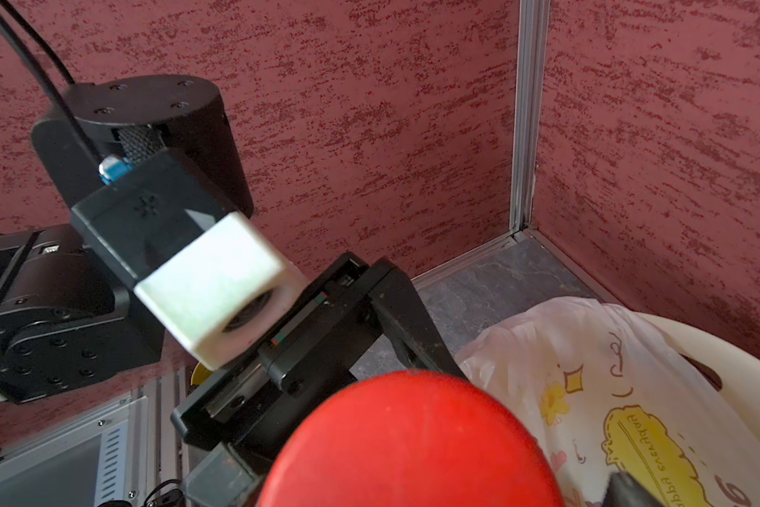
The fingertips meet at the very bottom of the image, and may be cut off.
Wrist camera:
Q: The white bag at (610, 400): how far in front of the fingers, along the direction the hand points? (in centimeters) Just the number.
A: 17.3
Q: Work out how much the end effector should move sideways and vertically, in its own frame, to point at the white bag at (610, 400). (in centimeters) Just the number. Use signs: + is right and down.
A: (14.0, 12.4)
